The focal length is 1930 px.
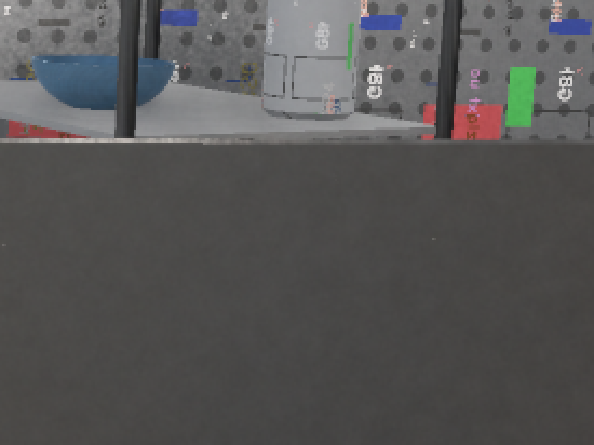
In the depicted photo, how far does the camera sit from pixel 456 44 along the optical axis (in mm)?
1598

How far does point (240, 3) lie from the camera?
7.578 ft

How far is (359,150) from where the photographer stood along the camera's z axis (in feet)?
3.496

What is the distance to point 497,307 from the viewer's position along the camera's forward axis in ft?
3.669

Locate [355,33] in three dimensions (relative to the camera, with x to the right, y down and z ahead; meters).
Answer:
(0.047, -0.156, 1.617)

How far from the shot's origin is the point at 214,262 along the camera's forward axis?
3.415 ft

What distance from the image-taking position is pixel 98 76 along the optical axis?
1569 millimetres

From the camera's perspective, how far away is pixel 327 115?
1.610 m

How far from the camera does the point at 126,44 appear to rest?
1.402 meters

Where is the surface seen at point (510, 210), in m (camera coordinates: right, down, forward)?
(0.120, -0.006, 1.111)

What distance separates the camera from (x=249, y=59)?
91.57 inches
